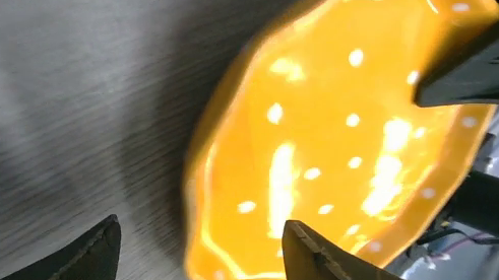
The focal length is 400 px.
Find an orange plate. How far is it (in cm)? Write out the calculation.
Location: (312, 133)
Edges: (186, 267), (495, 2)
Size in the image = √((495 − 186)² + (267 − 2)²) = 407 px
Physical size ≈ 18.4 cm
Distance from the camera = focal length × physical size / size in the image = 400 × 18.4 / 407 = 18.1 cm
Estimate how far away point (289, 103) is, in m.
0.169
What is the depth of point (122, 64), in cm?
14.3
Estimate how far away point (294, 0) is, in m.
0.190
